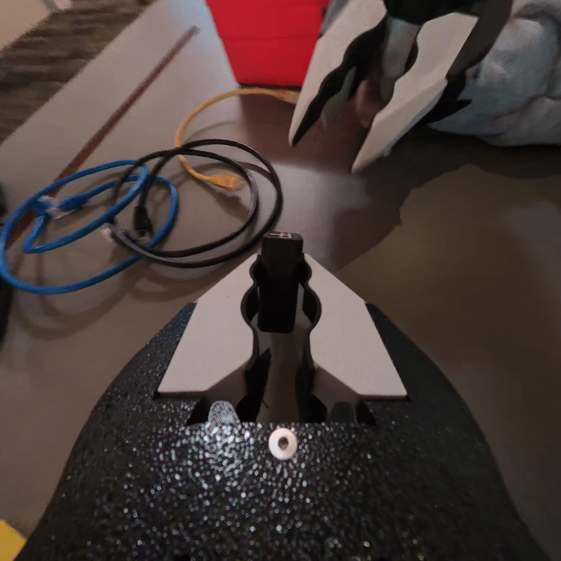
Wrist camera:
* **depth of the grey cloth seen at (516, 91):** 0.183 metres
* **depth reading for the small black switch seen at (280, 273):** 0.120 metres
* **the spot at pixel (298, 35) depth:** 0.253 metres
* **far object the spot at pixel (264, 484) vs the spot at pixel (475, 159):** the spot at pixel (475, 159)
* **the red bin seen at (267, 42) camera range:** 0.269 metres
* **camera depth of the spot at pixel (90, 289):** 0.217 metres
